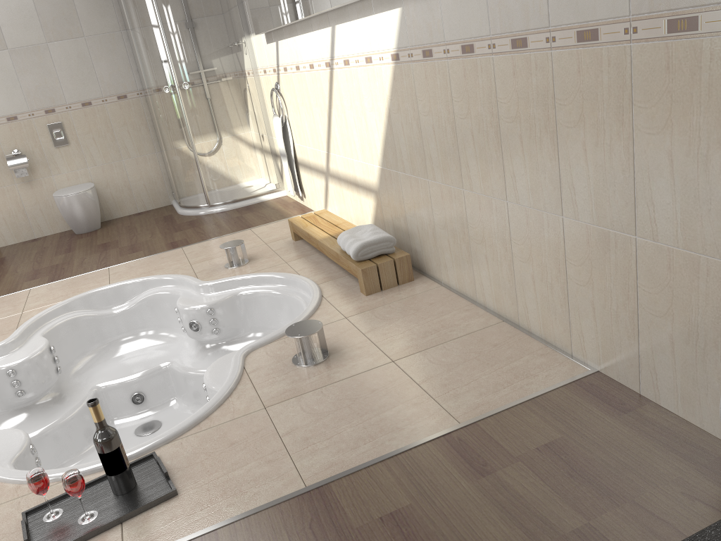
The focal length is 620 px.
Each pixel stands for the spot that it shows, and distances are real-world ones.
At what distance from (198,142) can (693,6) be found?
4303mm

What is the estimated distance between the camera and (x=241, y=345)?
3.55 meters

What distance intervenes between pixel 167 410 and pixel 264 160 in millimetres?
2462

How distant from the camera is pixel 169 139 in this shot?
17.1ft

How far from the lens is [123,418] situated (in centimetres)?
355

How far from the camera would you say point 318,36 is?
3.56 m

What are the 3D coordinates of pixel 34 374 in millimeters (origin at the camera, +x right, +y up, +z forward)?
(-1657, -527, 3170)

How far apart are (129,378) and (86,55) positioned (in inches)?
128

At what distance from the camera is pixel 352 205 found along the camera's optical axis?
12.7 ft

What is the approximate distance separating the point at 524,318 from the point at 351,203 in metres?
1.75

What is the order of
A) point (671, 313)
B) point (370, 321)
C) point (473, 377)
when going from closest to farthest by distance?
point (671, 313) < point (473, 377) < point (370, 321)

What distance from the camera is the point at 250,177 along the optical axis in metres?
5.30

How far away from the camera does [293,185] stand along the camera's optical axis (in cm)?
502

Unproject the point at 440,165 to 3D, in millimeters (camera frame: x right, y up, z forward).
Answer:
(338, 442, 2639)

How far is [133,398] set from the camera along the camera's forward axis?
356 centimetres

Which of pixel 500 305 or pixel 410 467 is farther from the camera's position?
pixel 500 305

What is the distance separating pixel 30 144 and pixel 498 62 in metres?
4.71

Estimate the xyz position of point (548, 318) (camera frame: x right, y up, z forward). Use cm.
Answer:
(67, -17, 222)

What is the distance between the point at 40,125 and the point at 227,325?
318 centimetres

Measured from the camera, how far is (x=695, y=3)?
4.41 feet

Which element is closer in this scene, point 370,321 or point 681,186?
point 681,186

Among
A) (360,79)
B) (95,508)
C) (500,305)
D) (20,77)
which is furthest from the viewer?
(20,77)

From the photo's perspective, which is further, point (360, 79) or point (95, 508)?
point (360, 79)
